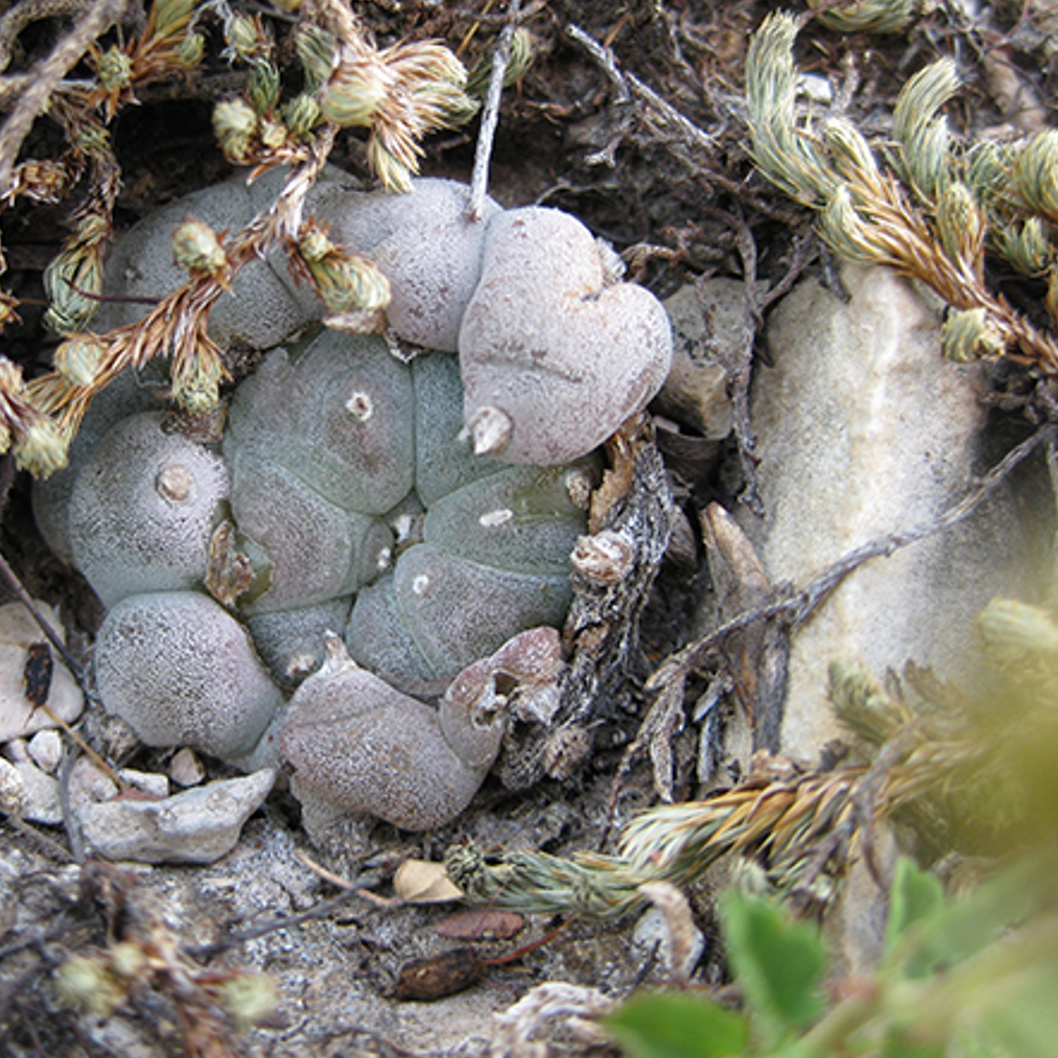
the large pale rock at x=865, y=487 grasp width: 2.8 centimeters
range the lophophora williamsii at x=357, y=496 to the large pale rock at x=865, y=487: 5.3 centimeters
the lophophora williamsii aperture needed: 5.9 centimeters
